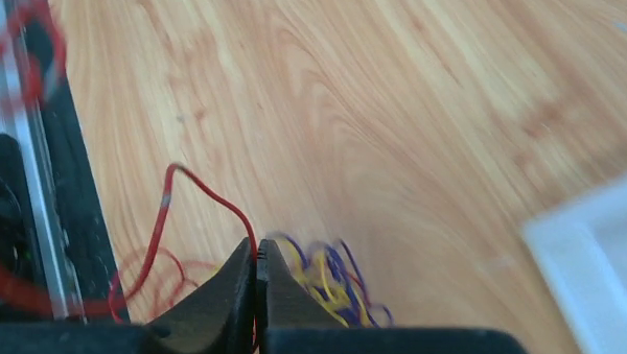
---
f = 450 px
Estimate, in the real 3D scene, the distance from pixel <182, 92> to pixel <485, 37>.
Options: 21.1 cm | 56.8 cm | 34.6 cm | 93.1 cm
21.1 cm
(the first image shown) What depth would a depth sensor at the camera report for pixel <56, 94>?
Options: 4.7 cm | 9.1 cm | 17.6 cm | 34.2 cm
34.2 cm
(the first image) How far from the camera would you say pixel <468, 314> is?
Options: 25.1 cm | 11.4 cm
25.1 cm
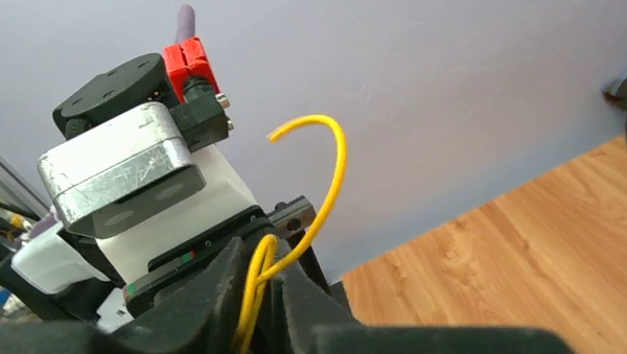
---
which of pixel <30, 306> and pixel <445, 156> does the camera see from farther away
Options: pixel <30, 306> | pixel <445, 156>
pixel <445, 156>
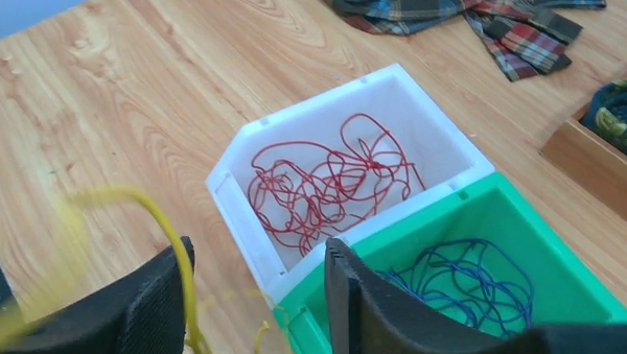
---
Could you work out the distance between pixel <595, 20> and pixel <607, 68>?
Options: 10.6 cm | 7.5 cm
7.5 cm
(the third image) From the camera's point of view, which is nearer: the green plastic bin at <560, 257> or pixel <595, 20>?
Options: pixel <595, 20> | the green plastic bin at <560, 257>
the green plastic bin at <560, 257>
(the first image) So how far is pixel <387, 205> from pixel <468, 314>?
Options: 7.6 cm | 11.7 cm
7.6 cm
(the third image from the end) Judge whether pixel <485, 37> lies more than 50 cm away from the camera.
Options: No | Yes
No
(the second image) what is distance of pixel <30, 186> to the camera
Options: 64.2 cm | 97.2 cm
64.2 cm
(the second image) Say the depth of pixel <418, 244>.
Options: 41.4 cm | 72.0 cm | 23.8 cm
72.0 cm
